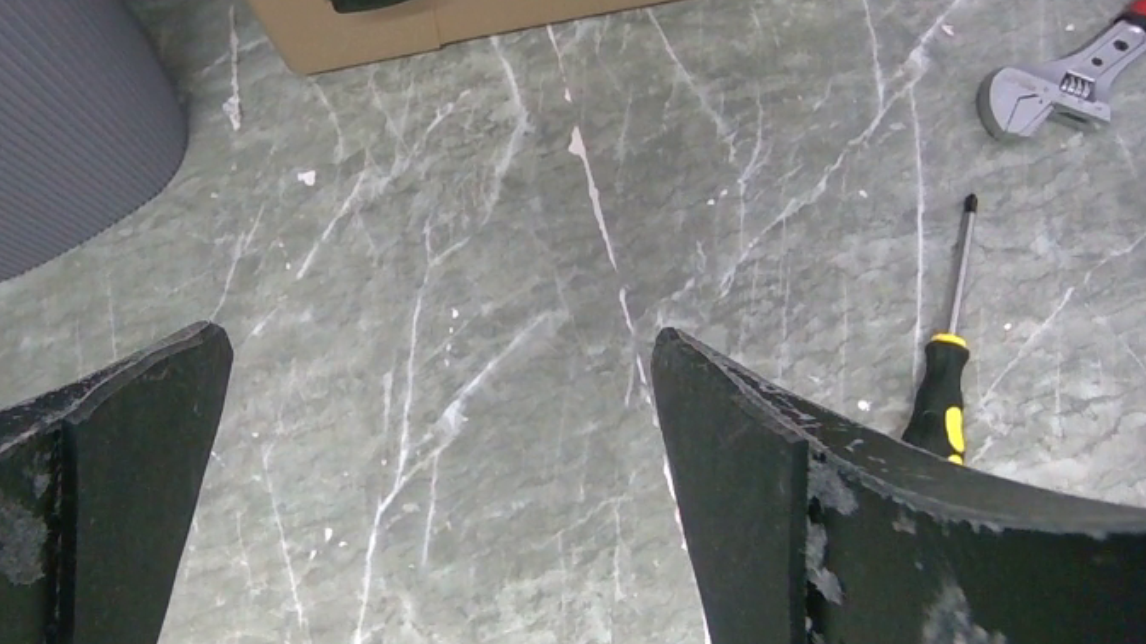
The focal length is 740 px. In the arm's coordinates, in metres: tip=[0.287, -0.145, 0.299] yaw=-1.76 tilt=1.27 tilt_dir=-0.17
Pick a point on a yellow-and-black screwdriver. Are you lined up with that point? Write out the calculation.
Yellow-and-black screwdriver: pixel (944, 356)
Spot straight below the gripper: (479, 473)
Gap right in the picture: about 0.253 m
Gap up in the picture: about 0.061 m
Picture right, in the arm's axes = (cos(yaw), sin(yaw)) = (cos(-1.76), sin(-1.76)) = (-0.188, -0.982)
Picture up, in the arm's axes = (-sin(yaw), cos(yaw)) = (0.982, -0.188)
Move = gap right * picture right + gap up * picture up = 0.253 * (-0.188, -0.982) + 0.061 * (0.982, -0.188) = (0.012, -0.260) m
New position = tip + move = (0.287, -0.145) + (0.012, -0.260) = (0.299, -0.405) m
Distance to move = sqrt(0.012^2 + (-0.260)^2) = 0.260 m
Lined up (within 0.02 m)? 0.260 >= 0.02, so no
